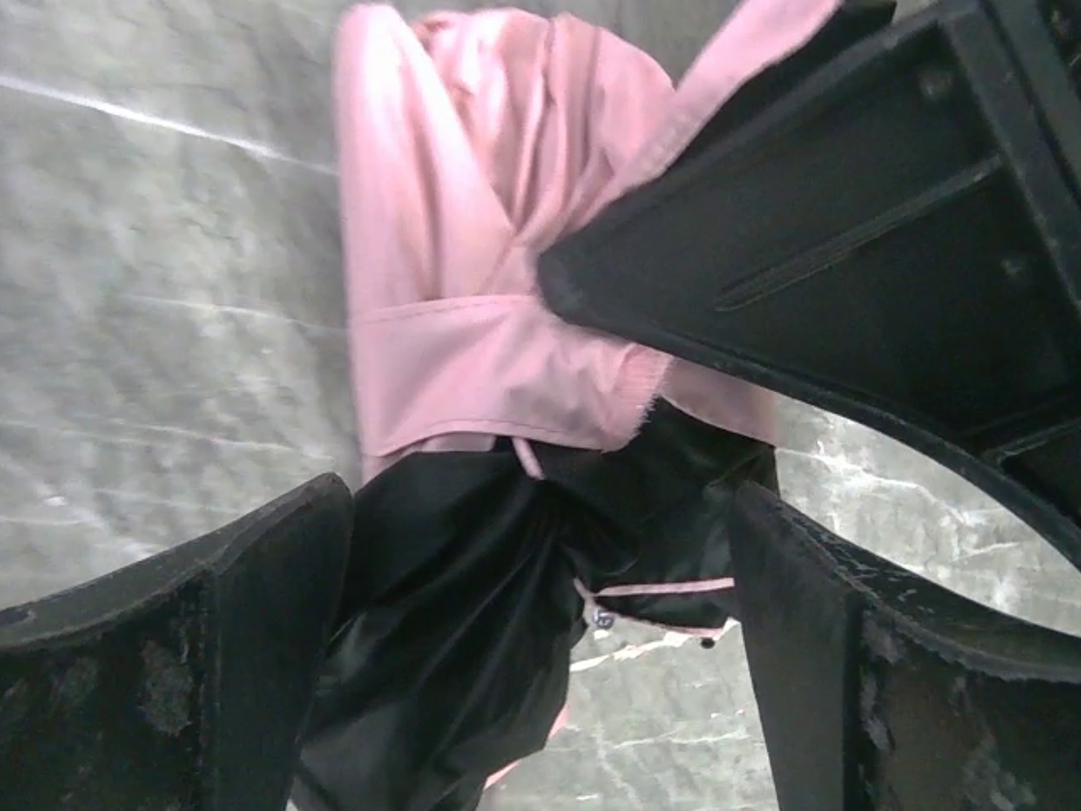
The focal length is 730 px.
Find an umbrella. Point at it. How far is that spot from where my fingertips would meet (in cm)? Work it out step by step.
Where the fingertips would meet: pixel (539, 496), depth ≈ 14.9 cm
Umbrella: pixel (563, 448), depth ≈ 14.8 cm
Forward = object depth − fingertip depth = 14.8 − 14.9 = -0.1 cm
Right of the fingertips ≈ 0.5 cm
Down from the fingertips ≈ -1.0 cm
Total distance = √(forward² + right² + down²) = √((-0.1)² + 0.5² + (-1.0)²) = 1.1 cm
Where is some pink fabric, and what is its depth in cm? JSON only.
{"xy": [514, 117], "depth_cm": 14.3}
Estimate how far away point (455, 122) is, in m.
0.139
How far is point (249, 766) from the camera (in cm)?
10.2
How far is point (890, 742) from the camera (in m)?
0.075
